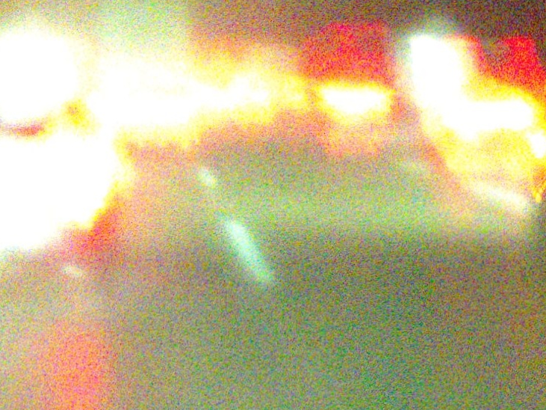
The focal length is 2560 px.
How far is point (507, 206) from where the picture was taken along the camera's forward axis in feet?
145

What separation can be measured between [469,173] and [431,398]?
32.0 metres

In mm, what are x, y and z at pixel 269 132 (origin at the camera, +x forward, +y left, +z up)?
(44037, 63, 1241)

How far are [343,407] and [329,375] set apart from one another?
1584 millimetres

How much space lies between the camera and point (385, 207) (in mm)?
44303

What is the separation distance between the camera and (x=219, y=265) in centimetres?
4419

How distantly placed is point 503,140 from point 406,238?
93.4 inches

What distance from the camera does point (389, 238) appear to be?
145ft

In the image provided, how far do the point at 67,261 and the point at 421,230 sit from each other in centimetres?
2822

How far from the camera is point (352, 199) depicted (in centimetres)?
4404

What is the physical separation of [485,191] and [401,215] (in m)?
1.51

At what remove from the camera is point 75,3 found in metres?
43.9

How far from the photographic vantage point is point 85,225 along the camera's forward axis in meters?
16.2

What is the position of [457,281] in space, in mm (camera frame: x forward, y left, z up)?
(44483, -3179, -1309)

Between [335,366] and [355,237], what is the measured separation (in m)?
30.0

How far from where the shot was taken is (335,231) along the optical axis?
44.1 meters

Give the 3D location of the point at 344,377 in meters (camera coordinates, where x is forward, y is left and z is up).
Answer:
(13.09, -0.36, -0.87)

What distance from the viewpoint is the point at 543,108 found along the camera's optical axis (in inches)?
2164
